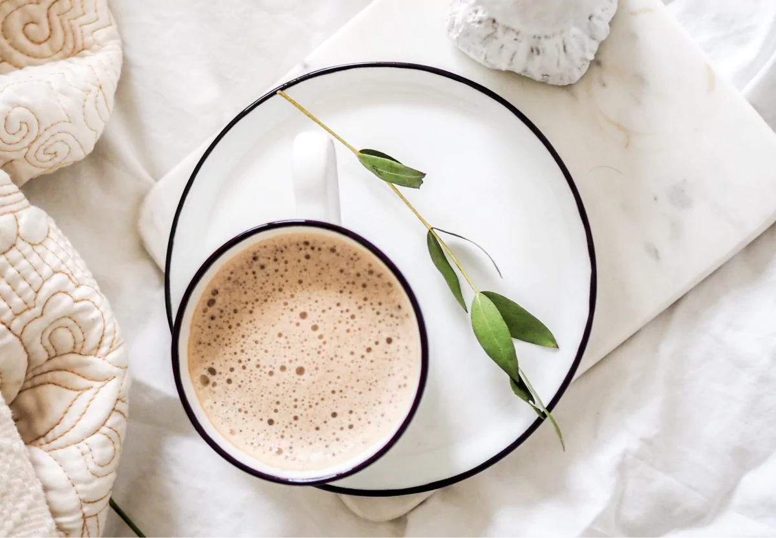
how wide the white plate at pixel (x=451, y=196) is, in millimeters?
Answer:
Approximately 164 mm.
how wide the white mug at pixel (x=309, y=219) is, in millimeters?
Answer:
Approximately 83 mm.
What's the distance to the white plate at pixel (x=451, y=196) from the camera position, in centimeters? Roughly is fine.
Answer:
Approximately 36 cm.
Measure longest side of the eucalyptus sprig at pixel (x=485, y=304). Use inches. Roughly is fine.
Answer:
Approximately 7 in.
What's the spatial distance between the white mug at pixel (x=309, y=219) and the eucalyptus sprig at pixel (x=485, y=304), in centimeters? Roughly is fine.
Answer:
Approximately 7 cm.
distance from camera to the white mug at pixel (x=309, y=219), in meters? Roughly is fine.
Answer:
Approximately 0.31 m.
